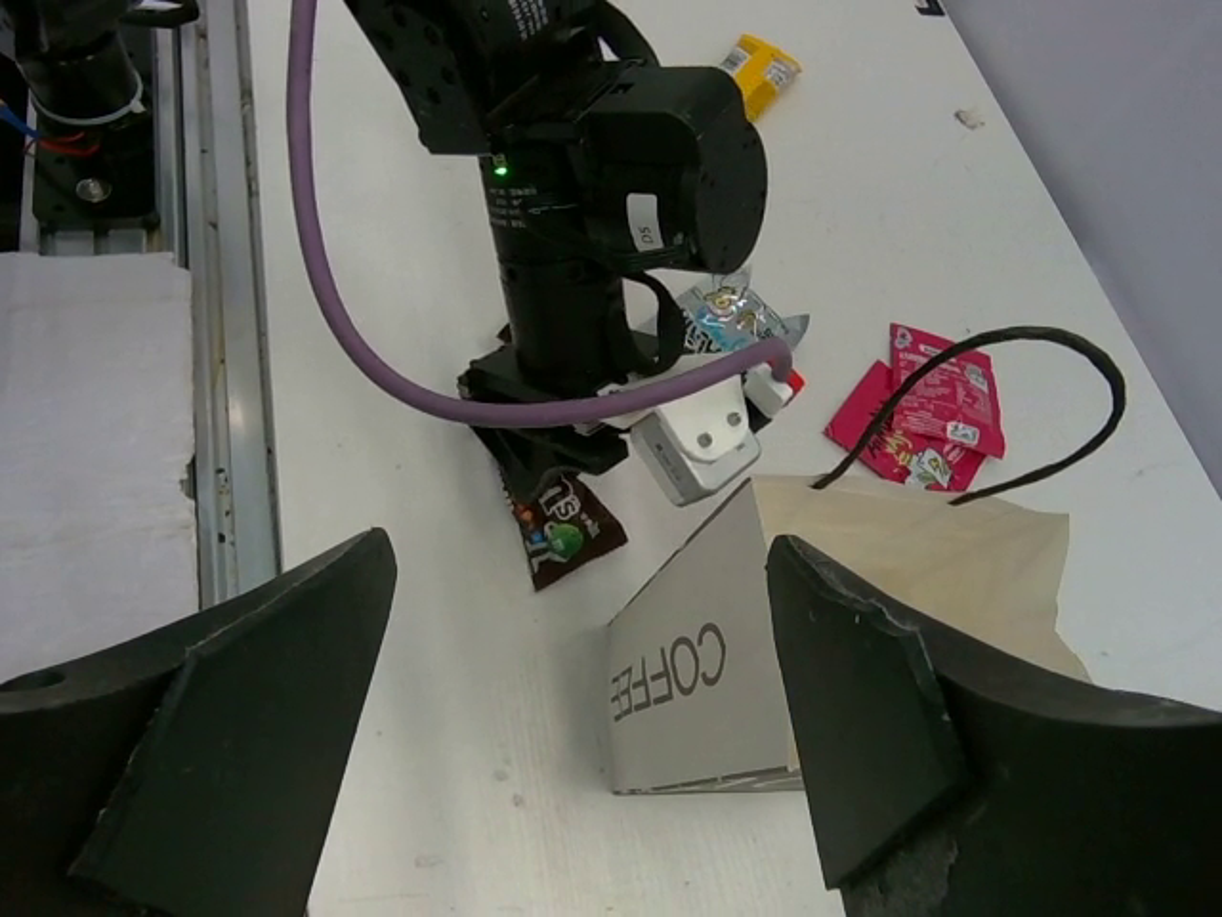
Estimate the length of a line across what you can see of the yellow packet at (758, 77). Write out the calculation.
Actual size ≈ 5.7 cm
Endpoints: (730, 52), (777, 94)
Size in the image = sqrt((777 - 730)^2 + (94 - 52)^2) = 63 px
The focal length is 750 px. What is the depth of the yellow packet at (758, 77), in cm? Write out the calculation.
Depth = focal length * actual size / size in the image = 750 * 5.7 / 63 = 67.9 cm
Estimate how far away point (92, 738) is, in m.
0.063
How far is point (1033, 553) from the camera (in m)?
0.261
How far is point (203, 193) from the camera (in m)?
0.513
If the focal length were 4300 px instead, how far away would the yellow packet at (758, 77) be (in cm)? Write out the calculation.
Depth = focal length * actual size / size in the image = 4300 * 5.7 / 63 = 389.0 cm
